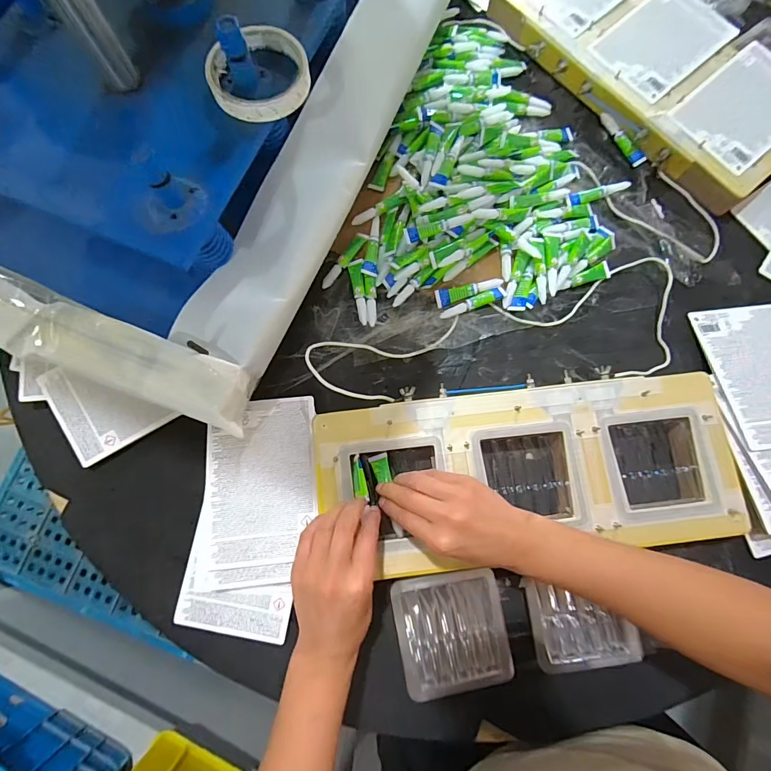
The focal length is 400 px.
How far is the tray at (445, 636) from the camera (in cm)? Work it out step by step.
Endpoints: (439, 573), (462, 693)
Physical span ≈ 12.1 cm
Span in the image = √((462 - 439)² + (693 - 573)²) = 122 px
Depth = focal length · physical span / span in the image = 400 · 12.1 / 122 = 39.7 cm
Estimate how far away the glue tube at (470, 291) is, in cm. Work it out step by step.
Endpoints: (435, 301), (501, 279)
Physical span ≈ 8.3 cm
Span in the image = √((501 - 435)² + (301 - 279)²) = 70 px
Depth = focal length · physical span / span in the image = 400 · 8.3 / 70 = 47.4 cm
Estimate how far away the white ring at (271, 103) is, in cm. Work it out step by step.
Endpoints: (204, 74), (310, 74)
Physical span ≈ 9.6 cm
Span in the image = 310 - 204 = 106 px
Depth = focal length · physical span / span in the image = 400 · 9.6 / 106 = 36.2 cm
